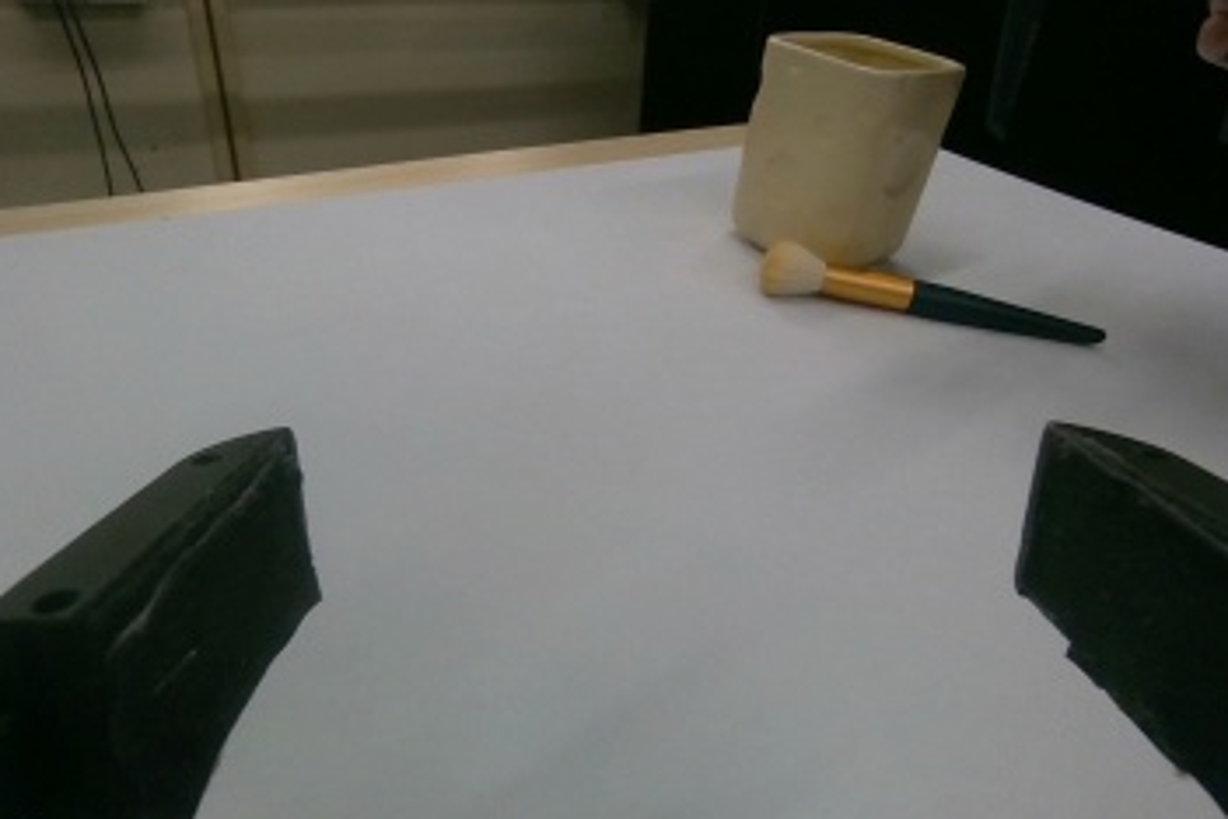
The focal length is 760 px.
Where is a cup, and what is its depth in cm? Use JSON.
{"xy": [851, 106], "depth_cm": 36.1}
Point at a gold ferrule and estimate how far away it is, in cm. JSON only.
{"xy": [872, 288], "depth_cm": 38.6}
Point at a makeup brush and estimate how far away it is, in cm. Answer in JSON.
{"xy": [795, 274], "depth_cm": 38.4}
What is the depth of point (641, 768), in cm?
18.1
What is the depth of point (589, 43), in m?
1.71
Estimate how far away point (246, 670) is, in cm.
7.7
